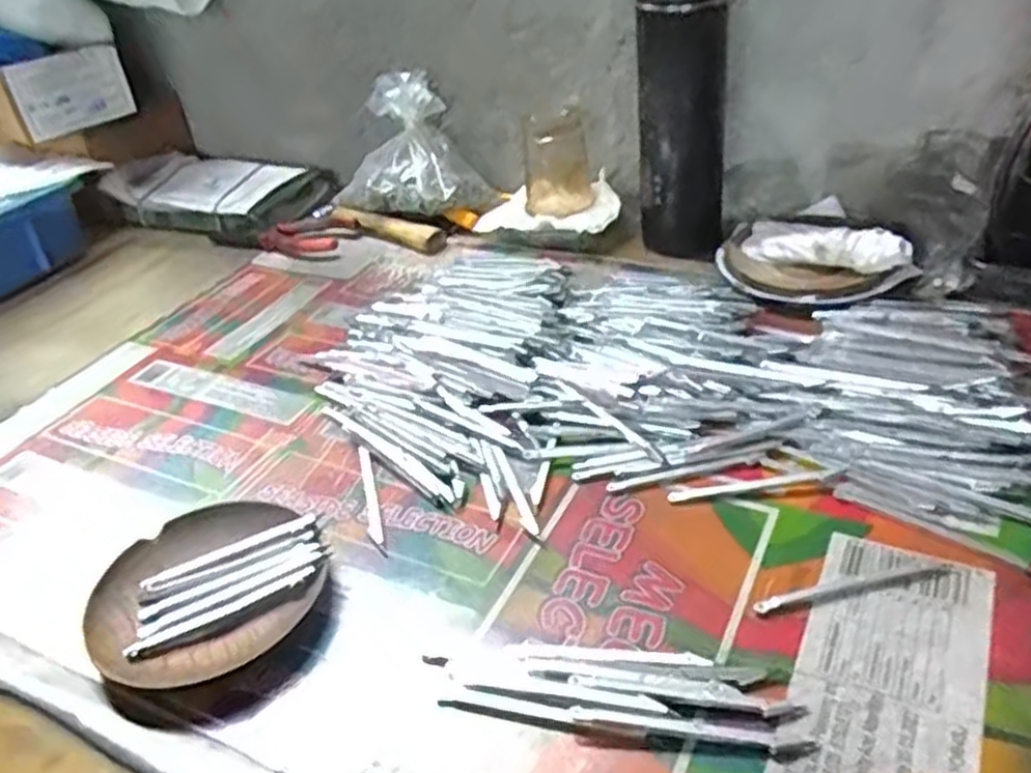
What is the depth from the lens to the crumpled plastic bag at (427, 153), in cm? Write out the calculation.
Opposite edges: (338, 195), (499, 195)
Real size across the view ≈ 14.8 cm
Size in the image = 499 - 338 = 161 px
Focal length ≈ 830 px
Distance = focal length × real size / size in the image = 830 × 14.8 / 161 = 76.3 cm
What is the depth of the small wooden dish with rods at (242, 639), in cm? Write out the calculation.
Opposite edges: (85, 644), (298, 514)
Real size across the view ≈ 12.6 cm
Size in the image = √((298 - 85)² + (644 - 514)²) = 250 px
Distance = focal length × real size / size in the image = 830 × 12.6 / 250 = 41.8 cm
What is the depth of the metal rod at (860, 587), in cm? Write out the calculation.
Opposite edges: (753, 609), (944, 564)
Real size across the view ≈ 9.1 cm
Size in the image = √((944 - 753)² + (609 - 564)²) = 196 px
Distance = focal length × real size / size in the image = 830 × 9.1 / 196 = 38.5 cm
